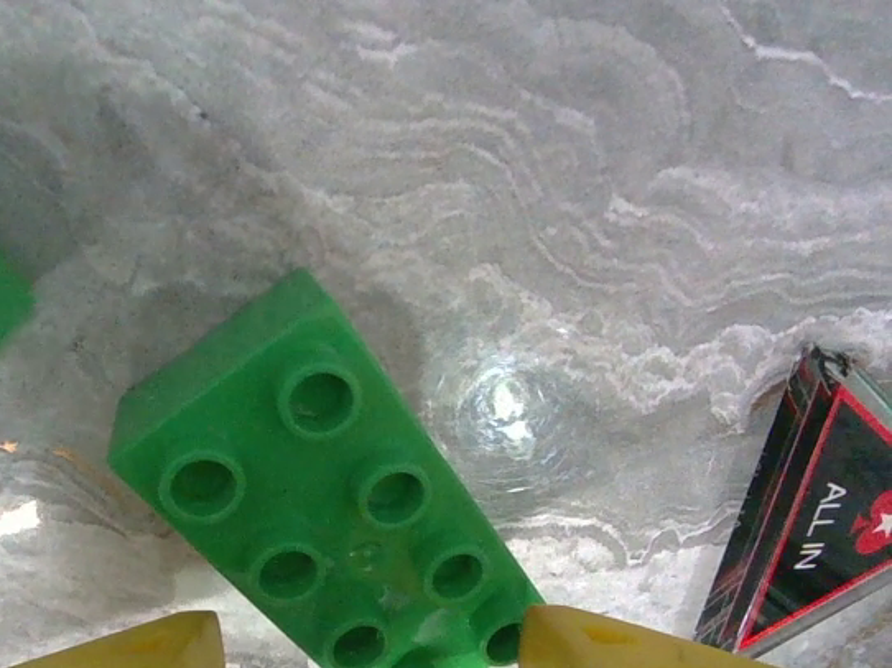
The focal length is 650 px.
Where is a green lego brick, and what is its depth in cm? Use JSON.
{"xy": [272, 443], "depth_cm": 7.4}
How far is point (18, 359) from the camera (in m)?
0.08
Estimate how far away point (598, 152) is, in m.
0.09
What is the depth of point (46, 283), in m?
0.08
